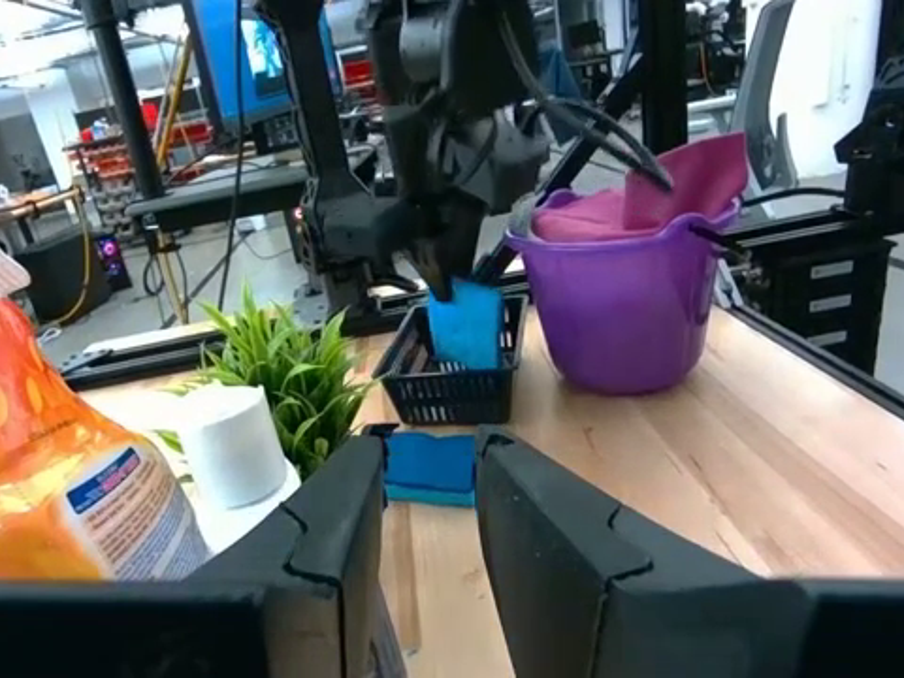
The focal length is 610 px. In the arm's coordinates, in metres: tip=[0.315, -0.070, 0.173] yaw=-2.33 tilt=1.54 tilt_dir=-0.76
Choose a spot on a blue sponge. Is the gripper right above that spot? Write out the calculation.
Blue sponge: pixel (468, 317)
Going straight down, the gripper lands: below the picture
Error right in the picture ~ 0.045 m
Error up in the picture ~ 0.378 m
Picture right, in the arm's axes = (cos(yaw), sin(yaw)) = (cos(-2.33), sin(-2.33)) = (-0.688, -0.725)
Picture up, in the arm's axes = (-sin(yaw), cos(yaw)) = (0.725, -0.688)
Move = error right * picture right + error up * picture up = 0.045 * (-0.688, -0.725) + 0.378 * (0.725, -0.688) = (0.243, -0.293) m
New position = tip + move = (0.315, -0.070) + (0.243, -0.293) = (0.558, -0.363) m
Distance to move = sqrt(0.243**2 + (-0.293)**2) = 0.381 m
Lined up (within 0.02 m)? 0.381 >= 0.02, so no
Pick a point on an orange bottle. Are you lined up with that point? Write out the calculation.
Orange bottle: pixel (44, 490)
Going straight down, the gripper lands: below the picture
Error right in the picture ~ -0.116 m
Error up in the picture ~ 0.058 m
Picture right, in the arm's axes = (cos(yaw), sin(yaw)) = (cos(-2.33), sin(-2.33)) = (-0.688, -0.725)
Picture up, in the arm's axes = (-sin(yaw), cos(yaw)) = (0.725, -0.688)
Move = error right * picture right + error up * picture up = -0.116 * (-0.688, -0.725) + 0.058 * (0.725, -0.688) = (0.122, 0.044) m
New position = tip + move = (0.315, -0.070) + (0.122, 0.044) = (0.437, -0.026) m
Distance to move = sqrt(0.122**2 + 0.044**2) = 0.130 m
Lined up (within 0.02 m)? 0.130 >= 0.02, so no
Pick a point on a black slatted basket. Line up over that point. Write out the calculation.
Black slatted basket: pixel (441, 394)
Going straight down, the gripper lands: below the picture
Error right in the picture ~ 0.012 m
Error up in the picture ~ 0.326 m
Picture right, in the arm's axes = (cos(yaw), sin(yaw)) = (cos(-2.33), sin(-2.33)) = (-0.688, -0.725)
Picture up, in the arm's axes = (-sin(yaw), cos(yaw)) = (0.725, -0.688)
Move = error right * picture right + error up * picture up = 0.012 * (-0.688, -0.725) + 0.326 * (0.725, -0.688) = (0.228, -0.233) m
New position = tip + move = (0.315, -0.070) + (0.228, -0.233) = (0.543, -0.303) m
Distance to move = sqrt(0.228**2 + (-0.233)**2) = 0.326 m
Lined up already (within 0.02 m)? 0.326 >= 0.02, so no
